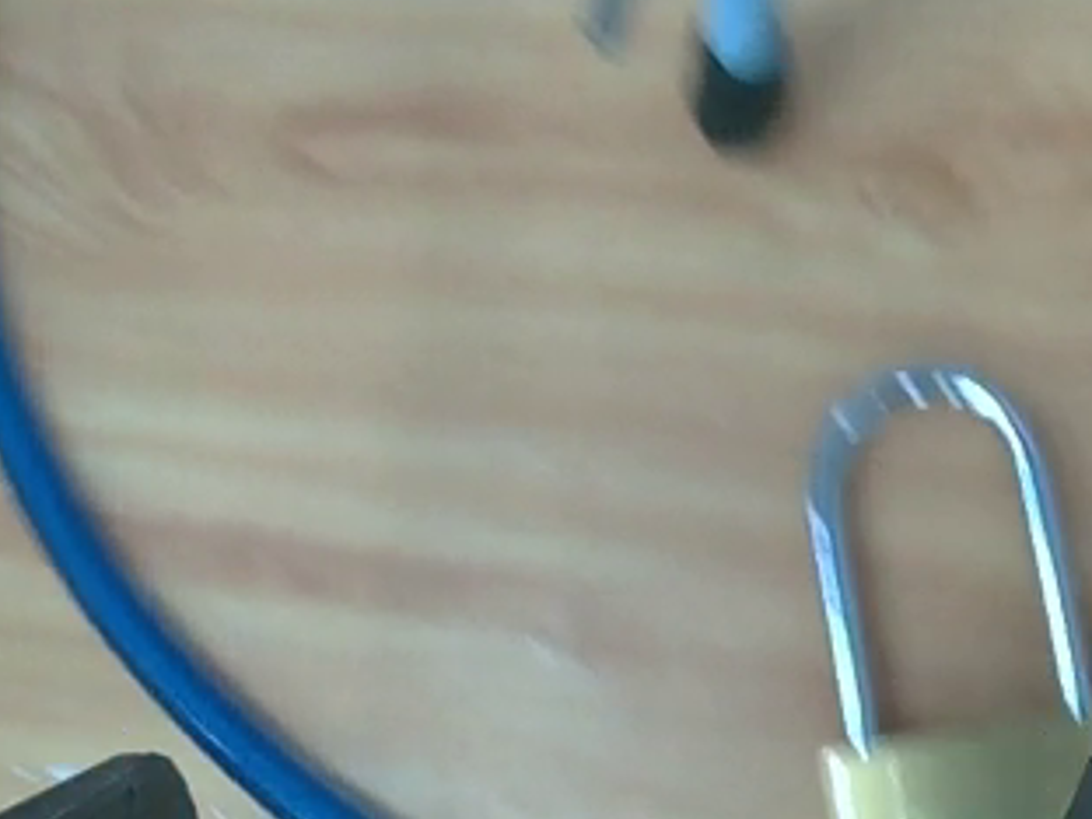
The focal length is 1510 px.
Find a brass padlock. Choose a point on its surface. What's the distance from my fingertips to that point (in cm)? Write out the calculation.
Where the fingertips would meet: at (607, 797), depth ≈ 14.9 cm
Brass padlock: at (946, 799), depth ≈ 28.2 cm
Forward = object depth - fingertip depth = 28.2 - 14.9 = 13.3 cm
Right of the fingertips ≈ 5.8 cm
Down from the fingertips ≈ 1.7 cm
Distance = sqrt(forward^2 + right^2 + down^2) = sqrt(13.3^2 + 5.8^2 + 1.7^2) = 14.6 cm
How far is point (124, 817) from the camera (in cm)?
13.3
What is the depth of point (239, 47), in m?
0.334
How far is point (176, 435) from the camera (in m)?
0.334
